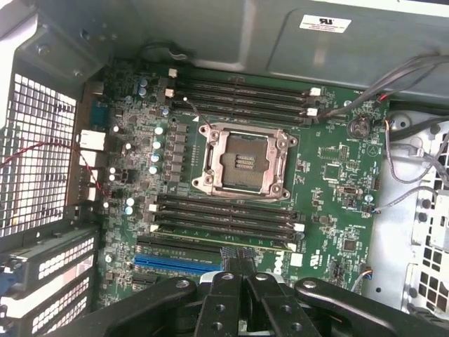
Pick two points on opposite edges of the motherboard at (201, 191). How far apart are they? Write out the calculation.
True span ≈ 28.6 cm
Opposite edges: (105, 183), (373, 208)
Apparent span = √((373 - 105)² + (208 - 183)²) = 269 px
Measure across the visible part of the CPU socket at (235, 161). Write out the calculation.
True span ≈ 8.4 cm
Opposite edges: (204, 158), (285, 167)
Apparent span = √((285 - 204)² + (167 - 158)²) = 81 px
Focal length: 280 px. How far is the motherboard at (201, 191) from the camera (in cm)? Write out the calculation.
Depth = focal length × true span / apparent span = 280 × 28.6 / 269 = 29.8 cm
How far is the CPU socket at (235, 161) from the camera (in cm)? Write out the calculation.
Depth = focal length × true span / apparent span = 280 × 8.4 / 81 = 29.0 cm
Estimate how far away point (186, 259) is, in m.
0.295
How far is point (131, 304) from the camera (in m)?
0.086
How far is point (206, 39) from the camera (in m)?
0.238
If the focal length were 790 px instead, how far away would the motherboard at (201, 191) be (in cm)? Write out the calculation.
Depth = focal length × true span / apparent span = 790 × 28.6 / 269 = 84.0 cm
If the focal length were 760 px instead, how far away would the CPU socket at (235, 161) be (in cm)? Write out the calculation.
Depth = focal length × true span / apparent span = 760 × 8.4 / 81 = 78.8 cm
